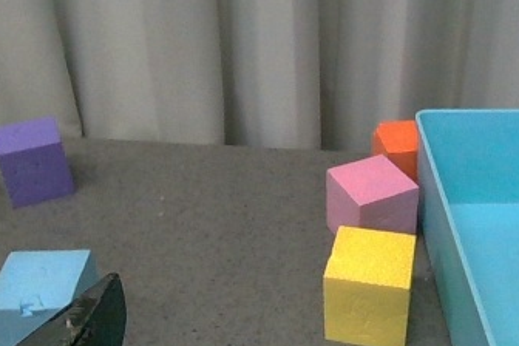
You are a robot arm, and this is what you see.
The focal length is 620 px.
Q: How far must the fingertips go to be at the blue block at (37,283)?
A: 380 mm, roughly.
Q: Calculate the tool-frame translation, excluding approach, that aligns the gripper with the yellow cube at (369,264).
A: It's 30 mm to the right and 212 mm down.
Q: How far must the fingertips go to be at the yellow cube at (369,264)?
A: 334 mm, roughly.
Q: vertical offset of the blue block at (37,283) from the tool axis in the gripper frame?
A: The up/down offset of the blue block at (37,283) from the tool axis, in the gripper's own frame, is 217 mm down.
